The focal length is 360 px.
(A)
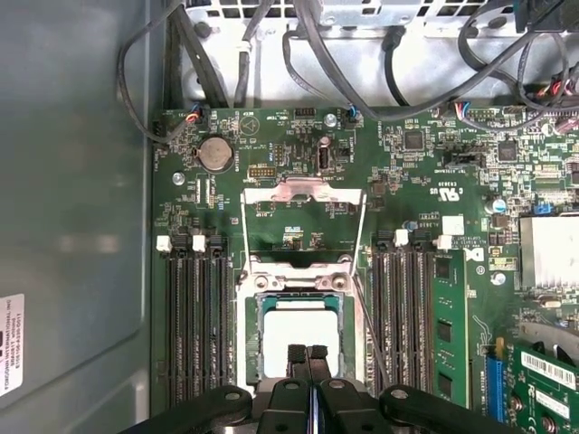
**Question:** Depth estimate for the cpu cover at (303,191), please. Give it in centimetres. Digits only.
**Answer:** 21.6

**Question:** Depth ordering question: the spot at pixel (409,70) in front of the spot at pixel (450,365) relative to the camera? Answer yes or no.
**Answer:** No.

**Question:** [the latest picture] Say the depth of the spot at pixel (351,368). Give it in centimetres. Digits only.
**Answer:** 21.3

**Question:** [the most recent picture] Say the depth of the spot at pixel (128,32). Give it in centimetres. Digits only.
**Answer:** 19.5

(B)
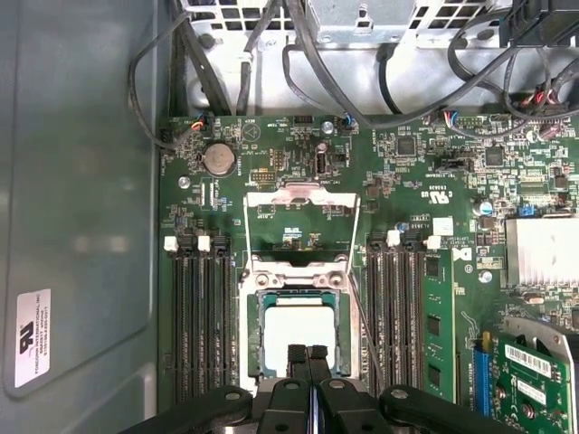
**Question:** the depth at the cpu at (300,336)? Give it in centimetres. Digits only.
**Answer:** 22.0

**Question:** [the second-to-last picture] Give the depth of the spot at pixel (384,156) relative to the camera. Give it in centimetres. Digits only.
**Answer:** 22.2

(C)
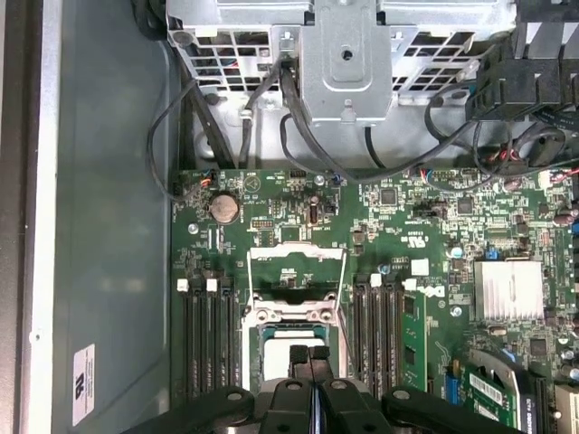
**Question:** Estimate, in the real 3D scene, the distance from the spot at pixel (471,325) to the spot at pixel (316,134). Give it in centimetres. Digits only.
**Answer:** 18.8

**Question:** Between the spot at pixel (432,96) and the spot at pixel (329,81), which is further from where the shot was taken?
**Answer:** spot at pixel (432,96)

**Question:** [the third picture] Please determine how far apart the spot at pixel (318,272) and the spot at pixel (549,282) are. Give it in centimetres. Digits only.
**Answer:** 17.4

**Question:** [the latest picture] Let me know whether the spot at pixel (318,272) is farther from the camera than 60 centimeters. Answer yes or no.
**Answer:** No.

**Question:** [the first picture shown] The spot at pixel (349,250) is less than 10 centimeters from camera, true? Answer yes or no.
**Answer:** No.

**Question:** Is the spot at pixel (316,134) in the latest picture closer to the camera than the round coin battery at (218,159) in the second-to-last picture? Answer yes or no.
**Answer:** No.

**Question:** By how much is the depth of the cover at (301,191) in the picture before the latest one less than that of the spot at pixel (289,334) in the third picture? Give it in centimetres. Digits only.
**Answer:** 3.6

